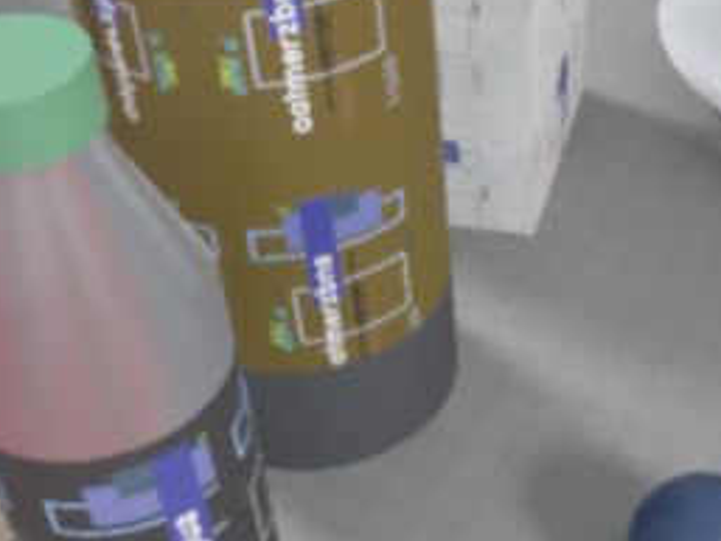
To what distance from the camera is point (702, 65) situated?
522 mm

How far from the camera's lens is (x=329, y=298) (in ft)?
1.20

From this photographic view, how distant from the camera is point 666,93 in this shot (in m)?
0.54

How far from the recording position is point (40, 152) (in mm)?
244

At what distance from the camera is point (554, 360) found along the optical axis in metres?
0.43

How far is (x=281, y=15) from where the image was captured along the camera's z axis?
31.3cm
